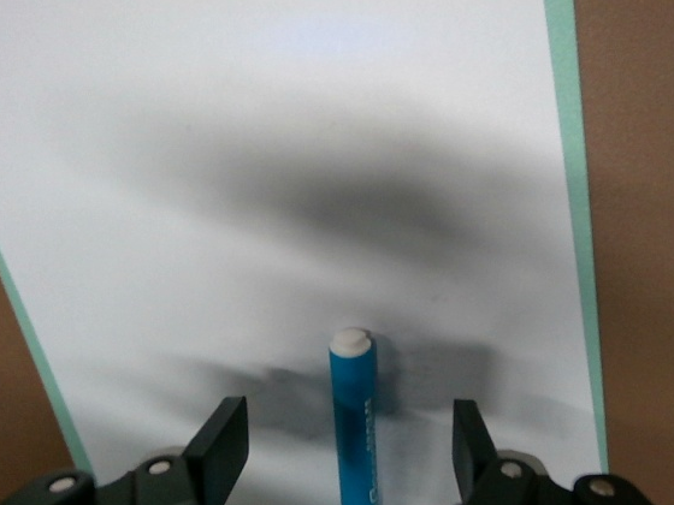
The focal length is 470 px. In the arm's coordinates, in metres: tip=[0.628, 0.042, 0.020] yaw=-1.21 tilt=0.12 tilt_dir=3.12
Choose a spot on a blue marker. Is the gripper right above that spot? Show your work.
Blue marker: pixel (355, 431)
Spot straight below the gripper: (355, 408)
Offset right in the image ~ 0.000 m
Offset up in the image ~ -0.009 m
Image right, in the arm's axes = (cos(yaw), sin(yaw)) = (cos(-1.21), sin(-1.21)) = (0.353, -0.936)
Image up, in the arm's axes = (-sin(yaw), cos(yaw)) = (0.936, 0.353)
Move = offset right * image right + offset up * image up = 0.000 * (0.353, -0.936) + (-0.009) * (0.936, 0.353) = (-0.008, -0.003) m
New position = tip + move = (0.628, 0.042) + (-0.008, -0.003) = (0.620, 0.039) m
Length of the move = sqrt((-0.008)**2 + (-0.003)**2) = 0.009 m
Lined up (within 0.02 m)? 0.009 < 0.02, so yes
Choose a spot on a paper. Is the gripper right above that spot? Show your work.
Paper: pixel (297, 142)
Spot straight below the gripper: (355, 408)
Offset right in the image ~ -0.018 m
Offset up in the image ~ 0.097 m
Image right, in the arm's axes = (cos(yaw), sin(yaw)) = (cos(-1.21), sin(-1.21)) = (0.353, -0.936)
Image up, in the arm's axes = (-sin(yaw), cos(yaw)) = (0.936, 0.353)
Move = offset right * image right + offset up * image up = -0.018 * (0.353, -0.936) + 0.097 * (0.936, 0.353) = (0.084, 0.051) m
New position = tip + move = (0.628, 0.042) + (0.084, 0.051) = (0.712, 0.093) m
Length of the move = sqrt(0.084**2 + 0.051**2) = 0.098 m
Lined up (within 0.02 m)? 0.098 >= 0.02, so no
